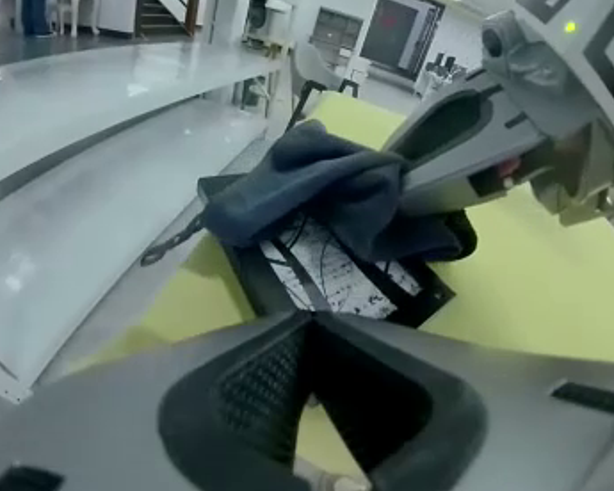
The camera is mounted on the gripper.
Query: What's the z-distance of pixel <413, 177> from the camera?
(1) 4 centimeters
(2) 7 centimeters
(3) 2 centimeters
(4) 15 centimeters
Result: 4
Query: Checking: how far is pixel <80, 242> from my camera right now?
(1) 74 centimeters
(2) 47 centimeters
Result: 1
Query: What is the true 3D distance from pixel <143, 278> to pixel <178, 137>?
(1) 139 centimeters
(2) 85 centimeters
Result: 2
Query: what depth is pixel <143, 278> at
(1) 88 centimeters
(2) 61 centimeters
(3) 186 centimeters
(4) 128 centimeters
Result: 1
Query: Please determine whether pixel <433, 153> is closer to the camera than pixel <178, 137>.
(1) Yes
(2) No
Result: 1
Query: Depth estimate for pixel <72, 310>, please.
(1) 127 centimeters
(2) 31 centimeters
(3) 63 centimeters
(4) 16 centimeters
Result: 3
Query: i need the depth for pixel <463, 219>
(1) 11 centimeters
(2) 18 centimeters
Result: 2
